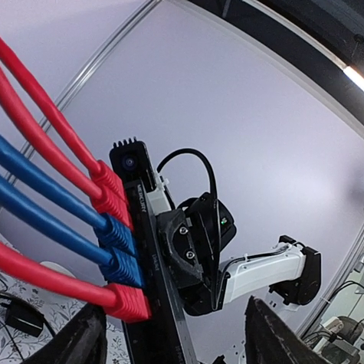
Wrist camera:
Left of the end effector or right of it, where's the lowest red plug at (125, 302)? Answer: Left.
